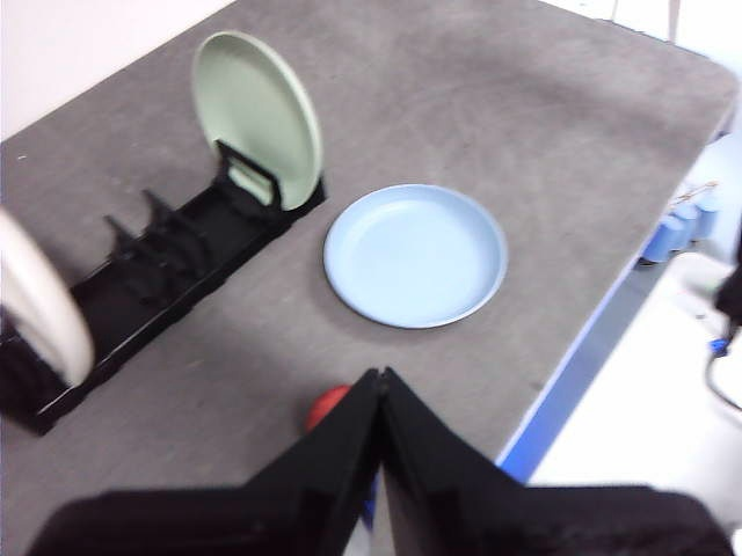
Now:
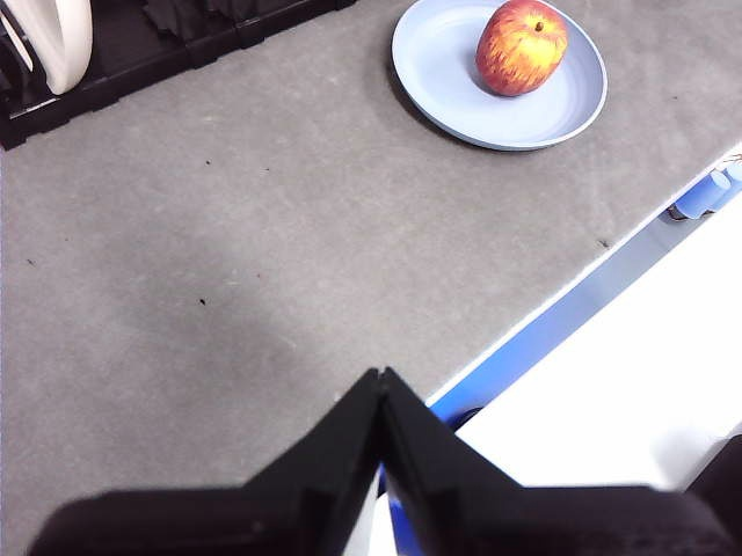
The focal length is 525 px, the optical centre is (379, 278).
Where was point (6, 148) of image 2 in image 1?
[41, 435]
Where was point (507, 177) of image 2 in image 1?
[444, 347]
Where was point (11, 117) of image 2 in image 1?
[39, 412]
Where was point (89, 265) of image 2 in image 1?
hidden
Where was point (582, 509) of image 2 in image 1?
on the gripper
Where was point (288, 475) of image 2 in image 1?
on the gripper
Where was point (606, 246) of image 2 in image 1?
[539, 388]
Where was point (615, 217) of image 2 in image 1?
[540, 359]
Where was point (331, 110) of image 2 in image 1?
[290, 327]
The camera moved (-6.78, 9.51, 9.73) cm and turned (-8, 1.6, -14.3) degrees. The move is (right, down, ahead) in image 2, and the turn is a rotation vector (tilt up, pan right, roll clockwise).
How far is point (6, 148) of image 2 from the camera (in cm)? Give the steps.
Match in image 1: (41, 435)
Lens distortion: small
Without the rotation = (41, 435) rotated by (8, -1.6, 14.3) degrees = (8, 272)
Shift in y = 272 - 148 = 124 px
Pixels from centre = 272 - 278 = -6 px
Depth = (focal length * move down - pixels from centre * move ahead) / shift = (525 * 9.51 - (-6) * 9.73) / 124 = (4992.75 - (-58.38)) / 124 = 5051.13 / 124 = 40.7 cm
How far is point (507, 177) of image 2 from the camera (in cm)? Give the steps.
Match in image 1: (444, 347)
Lens distortion: small
Without the rotation = (444, 347) rotated by (8, -1.6, 14.3) degrees = (419, 286)
Shift in y = 286 - 177 = 109 px
Pixels from centre = 286 - 278 = 8 px
Depth = (focal length * move down - pixels from centre * move ahead) / shift = (525 * 9.51 - 8 * 9.73) / 109 = (4992.75 - 77.84) / 109 = 4914.91 / 109 = 45.1 cm
